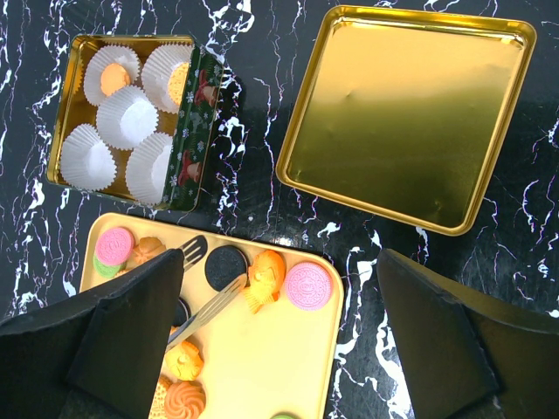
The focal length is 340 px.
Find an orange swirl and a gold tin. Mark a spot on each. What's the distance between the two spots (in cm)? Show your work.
Orange swirl: pixel (185, 401), depth ≈ 33.6 cm
Gold tin: pixel (403, 113), depth ≈ 29.8 cm
Offset across the image ≈ 34.0 cm
Depth offset = 33.6 - 29.8 = 3.8 cm
Total distance = √(offset across the image² + depth offset²) = √(34.0² + 3.8²) = 34.2 cm
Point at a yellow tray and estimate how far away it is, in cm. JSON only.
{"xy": [268, 358], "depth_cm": 32.7}
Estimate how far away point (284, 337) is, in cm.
32.2
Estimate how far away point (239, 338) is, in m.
0.339
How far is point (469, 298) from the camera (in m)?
0.089
